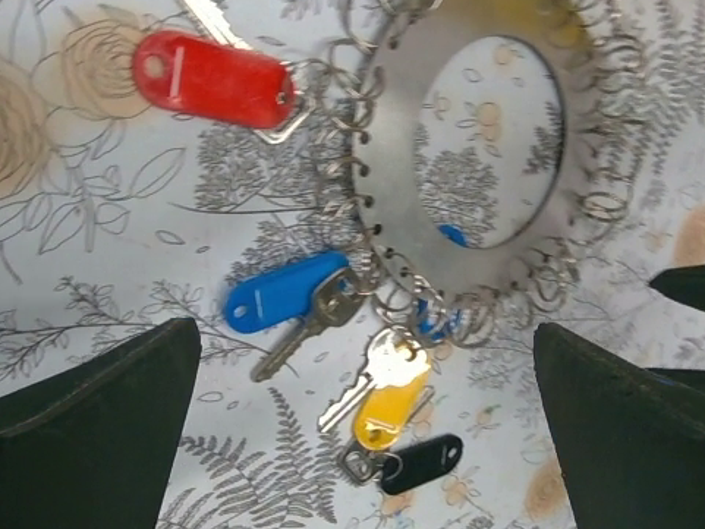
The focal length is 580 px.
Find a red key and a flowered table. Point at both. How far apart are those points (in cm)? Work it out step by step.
Red key: pixel (213, 76), depth: about 16.8 cm
Flowered table: pixel (30, 274), depth: about 16.0 cm
Gap in the image plane: about 7.6 cm
Depth gap = 16.8 - 16.0 = 0.8 cm
Distance = sqrt(gap in the image plane^2 + depth gap^2) = sqrt(7.6^2 + 0.8^2) = 7.6 cm
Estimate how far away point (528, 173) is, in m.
0.256
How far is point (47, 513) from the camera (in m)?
0.082
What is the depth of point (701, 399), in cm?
9.3
